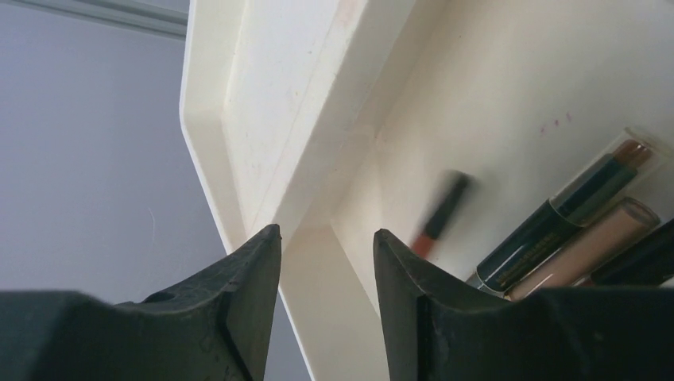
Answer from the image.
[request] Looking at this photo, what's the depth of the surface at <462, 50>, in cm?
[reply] 18.3 cm
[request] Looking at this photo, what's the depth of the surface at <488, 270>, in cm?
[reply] 16.0 cm
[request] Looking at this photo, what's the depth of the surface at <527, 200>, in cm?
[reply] 15.8 cm
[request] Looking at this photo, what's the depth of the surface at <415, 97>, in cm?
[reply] 21.3 cm
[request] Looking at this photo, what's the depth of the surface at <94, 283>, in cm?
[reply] 46.1 cm
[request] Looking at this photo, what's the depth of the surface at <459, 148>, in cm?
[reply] 18.8 cm
